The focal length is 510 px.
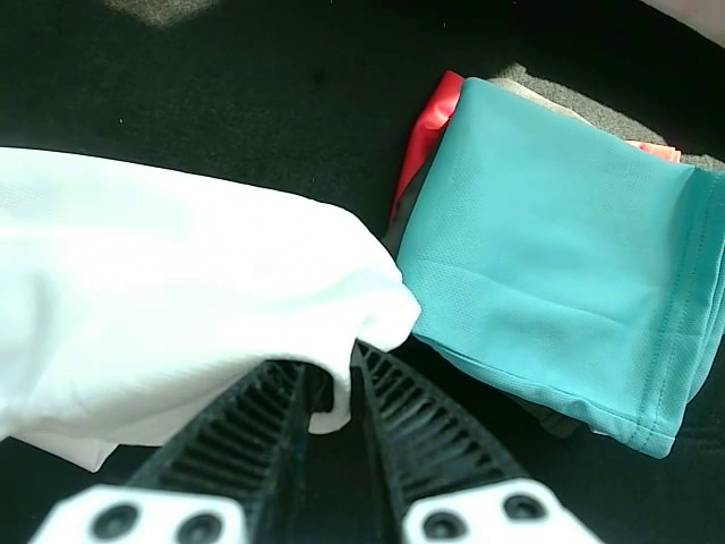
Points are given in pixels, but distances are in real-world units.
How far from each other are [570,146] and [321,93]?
13.9cm

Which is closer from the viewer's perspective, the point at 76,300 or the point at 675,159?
the point at 76,300

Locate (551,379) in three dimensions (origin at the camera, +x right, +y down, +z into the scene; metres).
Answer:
(0.088, 0.052, 0.233)

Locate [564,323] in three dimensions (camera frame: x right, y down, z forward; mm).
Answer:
(96, 28, 238)

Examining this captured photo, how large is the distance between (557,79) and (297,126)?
7.19 inches

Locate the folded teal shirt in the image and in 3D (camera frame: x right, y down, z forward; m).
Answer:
(566,238), at (0.101, -0.012, 0.247)

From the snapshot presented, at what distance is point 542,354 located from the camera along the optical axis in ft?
0.765

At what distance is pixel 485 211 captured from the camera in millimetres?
239

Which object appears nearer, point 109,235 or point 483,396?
point 109,235

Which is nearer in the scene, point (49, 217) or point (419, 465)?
point (419, 465)

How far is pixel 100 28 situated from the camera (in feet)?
0.890

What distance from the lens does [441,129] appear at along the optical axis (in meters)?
0.285

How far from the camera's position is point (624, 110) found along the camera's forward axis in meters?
0.355

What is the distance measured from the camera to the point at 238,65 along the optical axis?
288 millimetres

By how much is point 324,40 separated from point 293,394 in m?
0.254

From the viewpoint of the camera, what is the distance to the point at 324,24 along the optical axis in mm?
307

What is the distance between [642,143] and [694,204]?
9.3cm

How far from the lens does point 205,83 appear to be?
11.04 inches
